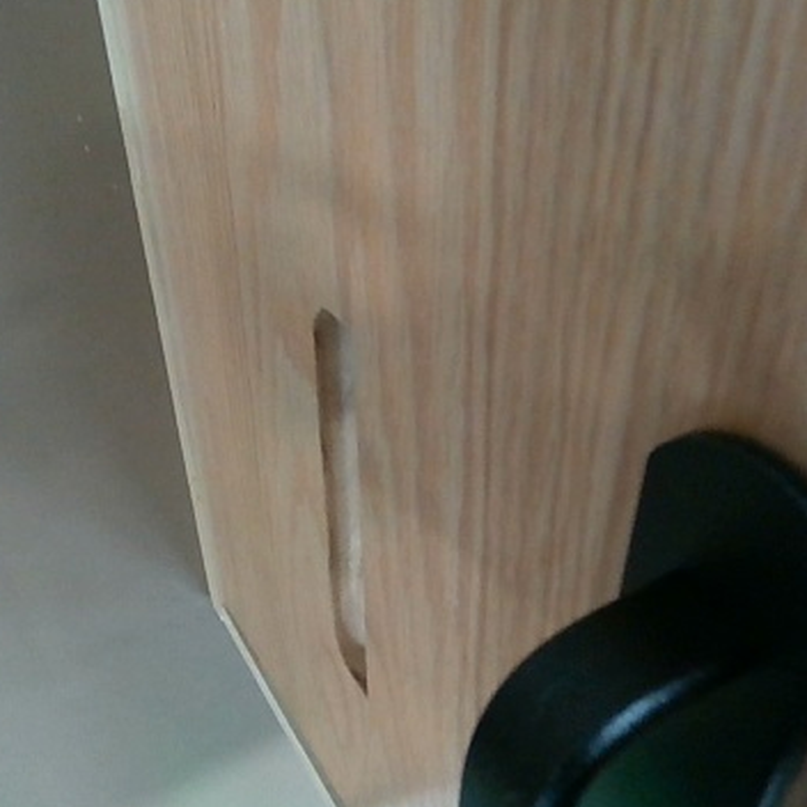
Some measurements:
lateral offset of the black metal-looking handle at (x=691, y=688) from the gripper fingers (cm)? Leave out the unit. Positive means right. 5.6
